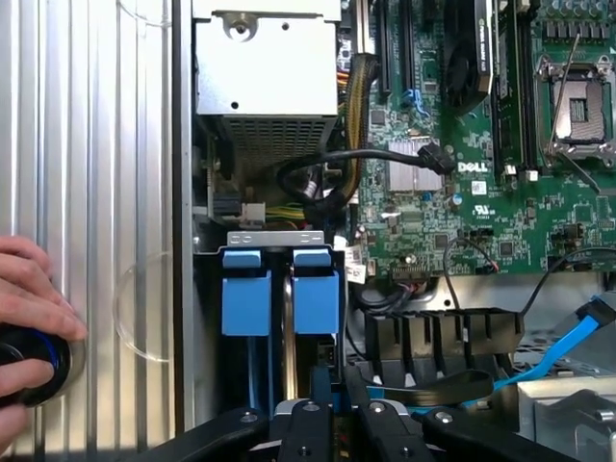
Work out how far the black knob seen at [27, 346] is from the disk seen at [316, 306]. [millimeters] They're about 231 mm apart.
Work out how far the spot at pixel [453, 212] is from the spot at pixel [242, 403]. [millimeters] They're about 227 mm apart.
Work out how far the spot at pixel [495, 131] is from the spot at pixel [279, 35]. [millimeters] They're about 235 mm apart.
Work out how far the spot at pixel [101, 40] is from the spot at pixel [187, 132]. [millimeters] They're about 251 mm apart.
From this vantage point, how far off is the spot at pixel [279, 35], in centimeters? 16.9 cm, roughly.
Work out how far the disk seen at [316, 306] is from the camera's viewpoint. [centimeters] Close to 17.4 cm.
